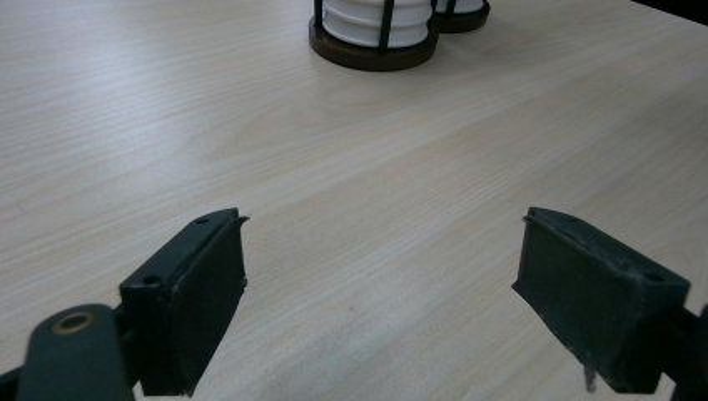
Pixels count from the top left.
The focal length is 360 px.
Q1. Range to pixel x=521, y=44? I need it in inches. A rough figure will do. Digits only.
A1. 13

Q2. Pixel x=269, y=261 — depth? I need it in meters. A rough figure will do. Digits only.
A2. 0.16

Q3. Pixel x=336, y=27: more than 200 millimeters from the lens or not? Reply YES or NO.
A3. YES.

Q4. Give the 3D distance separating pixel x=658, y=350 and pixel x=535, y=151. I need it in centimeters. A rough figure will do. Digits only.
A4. 18

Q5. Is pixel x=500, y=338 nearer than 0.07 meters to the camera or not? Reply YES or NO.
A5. NO.

